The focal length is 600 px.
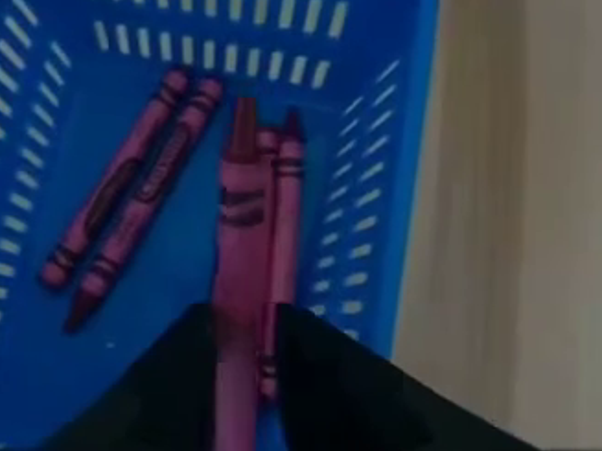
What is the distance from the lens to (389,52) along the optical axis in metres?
0.16

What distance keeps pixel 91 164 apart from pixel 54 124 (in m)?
0.02

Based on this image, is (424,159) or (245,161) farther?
(424,159)

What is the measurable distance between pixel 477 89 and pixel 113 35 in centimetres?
12.0

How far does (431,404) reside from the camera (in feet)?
0.23

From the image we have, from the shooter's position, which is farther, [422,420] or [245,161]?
[245,161]

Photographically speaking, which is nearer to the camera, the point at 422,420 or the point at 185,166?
the point at 422,420

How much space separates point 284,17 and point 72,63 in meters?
0.07

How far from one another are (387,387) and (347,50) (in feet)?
0.40

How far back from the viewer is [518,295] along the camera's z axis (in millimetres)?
197

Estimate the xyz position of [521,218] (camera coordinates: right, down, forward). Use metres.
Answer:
(0.068, -0.002, 0.202)

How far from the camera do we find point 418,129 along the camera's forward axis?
0.469 feet

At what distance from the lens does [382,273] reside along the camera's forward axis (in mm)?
135

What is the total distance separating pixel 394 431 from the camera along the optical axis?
2.51 inches

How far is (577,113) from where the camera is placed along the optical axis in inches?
8.32

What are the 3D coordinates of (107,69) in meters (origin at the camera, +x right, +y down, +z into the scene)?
(-0.063, -0.052, 0.189)

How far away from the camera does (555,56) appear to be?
0.705ft
